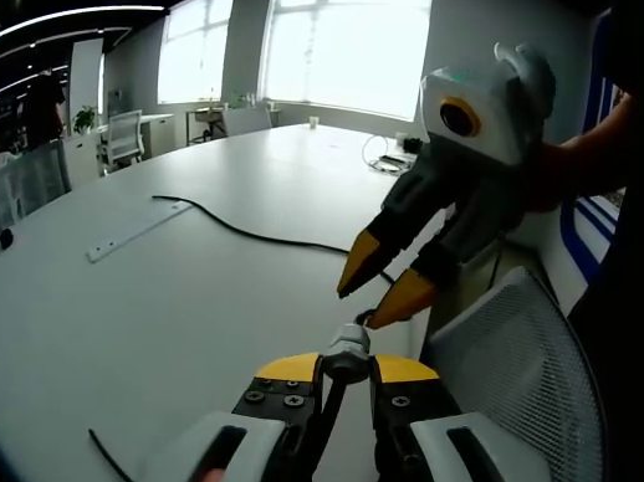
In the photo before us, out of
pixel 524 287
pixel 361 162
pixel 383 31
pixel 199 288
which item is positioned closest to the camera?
pixel 524 287

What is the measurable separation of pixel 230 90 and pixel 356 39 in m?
1.747

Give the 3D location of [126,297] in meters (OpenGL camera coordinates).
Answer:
(-0.314, -0.090, -0.327)

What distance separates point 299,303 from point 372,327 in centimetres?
22.5

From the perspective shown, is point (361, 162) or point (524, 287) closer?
point (524, 287)

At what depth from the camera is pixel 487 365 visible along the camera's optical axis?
207mm

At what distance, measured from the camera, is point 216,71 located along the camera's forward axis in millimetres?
2929

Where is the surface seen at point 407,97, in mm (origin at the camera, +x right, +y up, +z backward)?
(788, 1376, -2148)

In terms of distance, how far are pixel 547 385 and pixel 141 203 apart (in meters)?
0.859

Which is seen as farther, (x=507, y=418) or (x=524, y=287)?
(x=524, y=287)

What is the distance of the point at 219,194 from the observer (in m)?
0.670

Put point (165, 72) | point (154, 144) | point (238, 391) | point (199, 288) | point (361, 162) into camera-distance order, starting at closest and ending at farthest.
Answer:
1. point (238, 391)
2. point (199, 288)
3. point (361, 162)
4. point (154, 144)
5. point (165, 72)

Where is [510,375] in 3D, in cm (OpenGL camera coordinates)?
(17.1, -12.8, -17.4)

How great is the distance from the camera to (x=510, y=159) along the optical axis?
11.4 cm

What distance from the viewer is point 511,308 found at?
211 mm

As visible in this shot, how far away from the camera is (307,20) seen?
215.7 cm

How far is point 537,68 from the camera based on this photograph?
3.18 inches

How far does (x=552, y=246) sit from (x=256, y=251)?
2514 millimetres

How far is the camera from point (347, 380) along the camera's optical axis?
102 mm

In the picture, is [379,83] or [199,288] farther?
[379,83]

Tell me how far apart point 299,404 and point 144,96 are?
5.926 metres

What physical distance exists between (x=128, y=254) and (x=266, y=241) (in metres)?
0.289

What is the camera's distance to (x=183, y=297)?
1.155 ft
